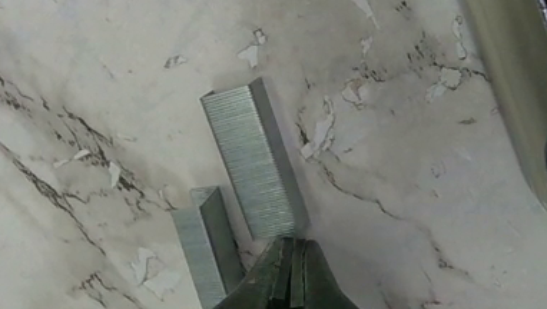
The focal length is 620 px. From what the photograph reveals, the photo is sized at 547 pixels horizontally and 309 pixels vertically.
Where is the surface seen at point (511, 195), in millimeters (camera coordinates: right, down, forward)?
(53, 9, 135)

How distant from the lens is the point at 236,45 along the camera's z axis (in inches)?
5.54

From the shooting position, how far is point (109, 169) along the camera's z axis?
16.2cm

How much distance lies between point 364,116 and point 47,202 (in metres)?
0.090

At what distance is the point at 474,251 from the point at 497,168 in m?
0.021

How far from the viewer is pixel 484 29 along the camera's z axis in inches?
4.60

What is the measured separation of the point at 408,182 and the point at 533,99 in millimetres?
35

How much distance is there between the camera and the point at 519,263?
5.49 inches

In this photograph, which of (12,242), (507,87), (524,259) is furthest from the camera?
(12,242)

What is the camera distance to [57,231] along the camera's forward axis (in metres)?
0.173

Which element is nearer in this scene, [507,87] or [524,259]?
[507,87]

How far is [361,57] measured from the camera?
0.134 meters

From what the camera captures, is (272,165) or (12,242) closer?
(272,165)

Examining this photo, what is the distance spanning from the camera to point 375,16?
0.130 meters

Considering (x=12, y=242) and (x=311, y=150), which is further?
(x=12, y=242)

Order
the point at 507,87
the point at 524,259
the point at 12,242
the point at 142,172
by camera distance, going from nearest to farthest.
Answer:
1. the point at 507,87
2. the point at 524,259
3. the point at 142,172
4. the point at 12,242

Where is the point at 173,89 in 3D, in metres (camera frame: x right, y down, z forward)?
(-0.023, -0.015, 0.149)

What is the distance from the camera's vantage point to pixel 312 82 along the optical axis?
139 mm

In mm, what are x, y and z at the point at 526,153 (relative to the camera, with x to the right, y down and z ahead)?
(53, 0, 125)

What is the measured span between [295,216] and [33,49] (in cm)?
7.6

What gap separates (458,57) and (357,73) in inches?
0.86

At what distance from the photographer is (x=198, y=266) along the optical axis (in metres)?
0.153
